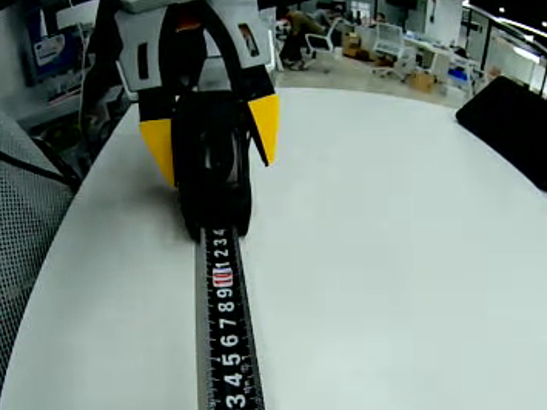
how far away is the point at (228, 362) from the camera in this shot
Answer in cm. Round it. Just the number.
13
depth from camera for the point at (211, 165)
Answer in cm. Round it. Just the number.
19
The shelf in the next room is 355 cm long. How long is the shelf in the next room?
The shelf in the next room is 355 cm long.
What's the length of the vector from the spot at (19, 159) to the point at (211, 165)? Answer in cm. Round it. Just the number.
19
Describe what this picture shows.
A gripper with yellow parts is at a black tape measure whose numbered tape is pulled out across a white tabletop, with a room of chairs and boxes behind it.
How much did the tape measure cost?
Can't tell from the photo.
I need to know which is nearer the camera, the spot at (19, 159) or the spot at (63, 37).
spot at (19, 159)
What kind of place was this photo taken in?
It looks like an office or workshop with desks and chairs in the background.
